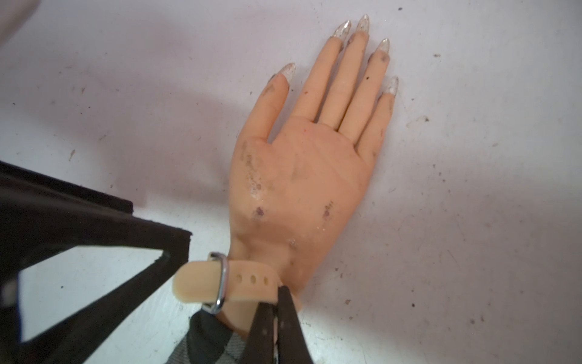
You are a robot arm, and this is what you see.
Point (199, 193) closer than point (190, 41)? yep
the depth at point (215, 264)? about 8.2 cm
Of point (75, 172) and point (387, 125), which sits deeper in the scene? point (75, 172)
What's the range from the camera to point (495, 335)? about 12.5 cm
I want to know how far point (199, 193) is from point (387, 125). about 14.9 cm
